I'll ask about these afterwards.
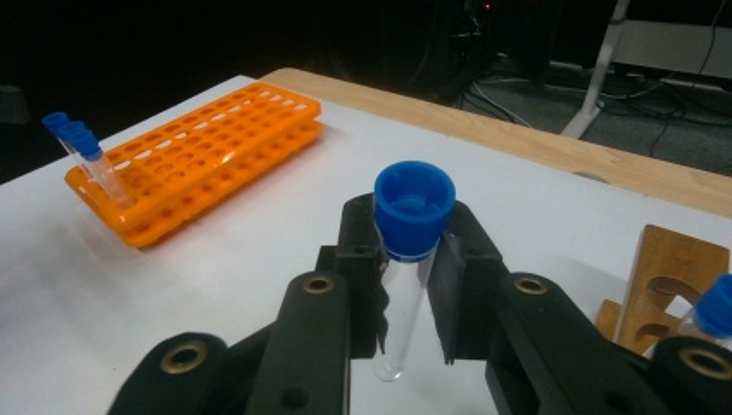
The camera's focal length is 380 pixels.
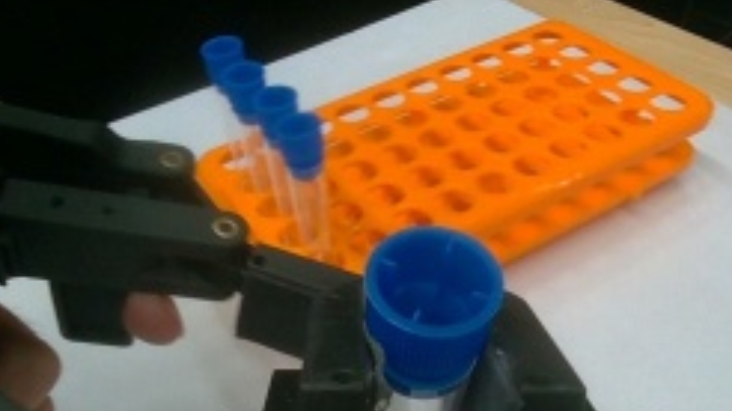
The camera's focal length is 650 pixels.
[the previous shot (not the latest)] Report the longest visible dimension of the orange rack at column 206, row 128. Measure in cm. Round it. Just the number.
24
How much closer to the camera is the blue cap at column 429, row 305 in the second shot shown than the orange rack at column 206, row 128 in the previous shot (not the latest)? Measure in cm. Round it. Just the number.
31
